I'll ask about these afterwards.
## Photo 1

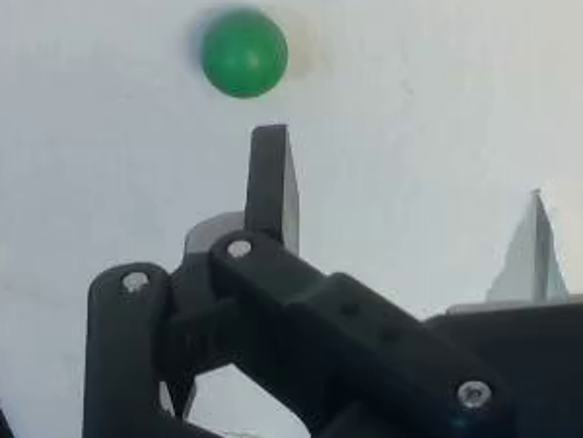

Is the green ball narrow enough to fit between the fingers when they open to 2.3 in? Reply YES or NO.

YES

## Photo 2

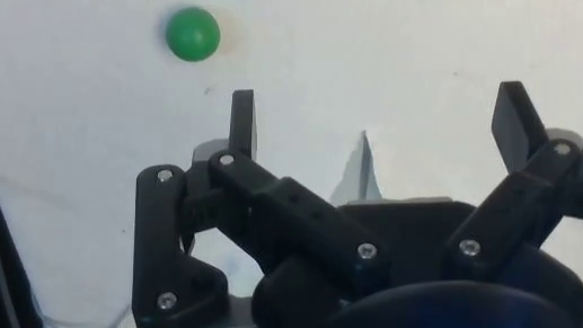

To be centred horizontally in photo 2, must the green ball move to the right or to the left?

right

